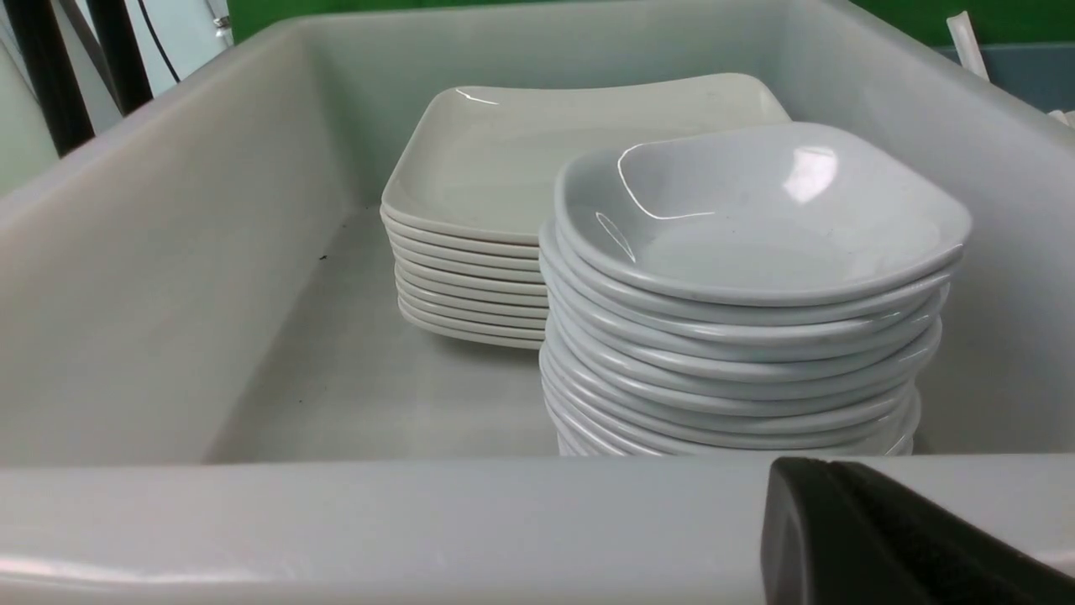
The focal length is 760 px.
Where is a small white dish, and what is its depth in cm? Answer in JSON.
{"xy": [767, 215], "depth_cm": 28.8}
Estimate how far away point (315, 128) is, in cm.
53.4
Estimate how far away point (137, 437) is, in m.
0.321
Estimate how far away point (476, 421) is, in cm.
36.2
